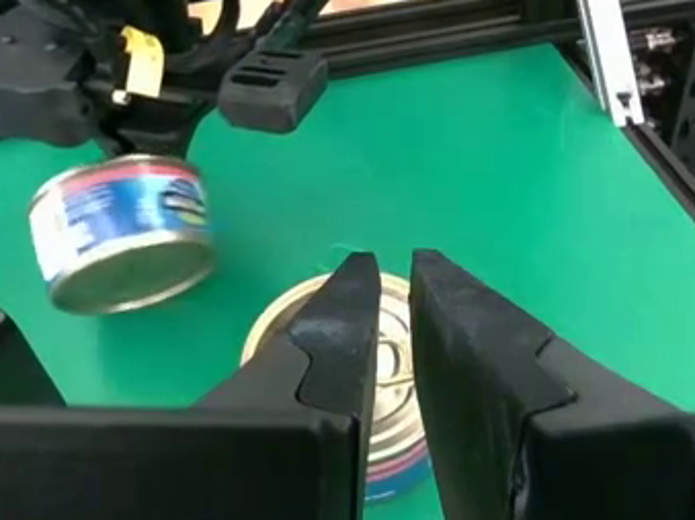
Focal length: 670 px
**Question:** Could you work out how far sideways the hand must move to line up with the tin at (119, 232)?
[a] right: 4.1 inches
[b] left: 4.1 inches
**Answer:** [b]

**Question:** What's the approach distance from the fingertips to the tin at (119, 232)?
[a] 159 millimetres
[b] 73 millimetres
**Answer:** [a]

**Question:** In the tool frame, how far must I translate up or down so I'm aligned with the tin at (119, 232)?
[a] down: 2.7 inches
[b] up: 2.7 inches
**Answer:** [a]

